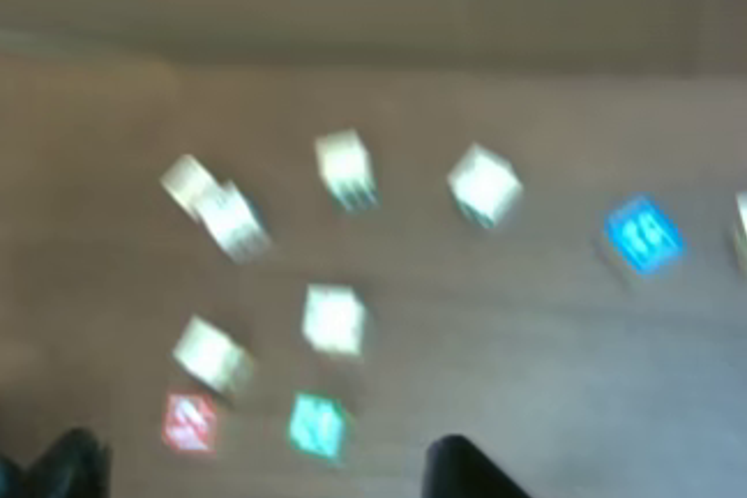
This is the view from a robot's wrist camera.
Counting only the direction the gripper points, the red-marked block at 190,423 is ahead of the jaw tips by 28.8 centimeters.
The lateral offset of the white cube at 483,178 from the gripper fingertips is 11.9 centimeters right.
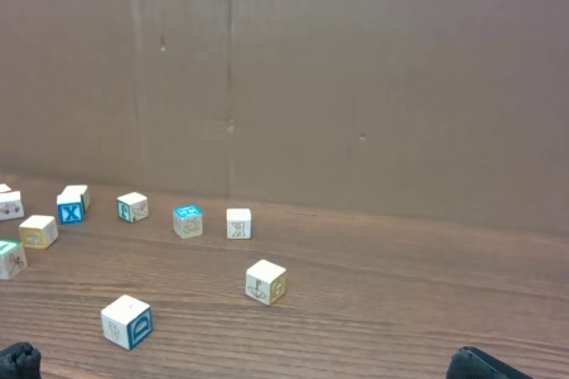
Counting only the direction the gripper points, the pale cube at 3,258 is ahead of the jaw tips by 29.4 centimeters.
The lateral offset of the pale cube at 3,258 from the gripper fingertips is 26.3 centimeters left.
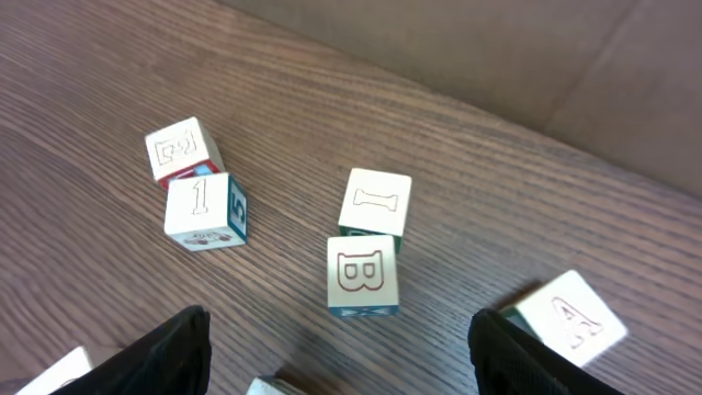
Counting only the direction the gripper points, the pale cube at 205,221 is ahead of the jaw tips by 7.5 centimeters.
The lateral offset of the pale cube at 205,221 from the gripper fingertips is 6.7 centimeters left.
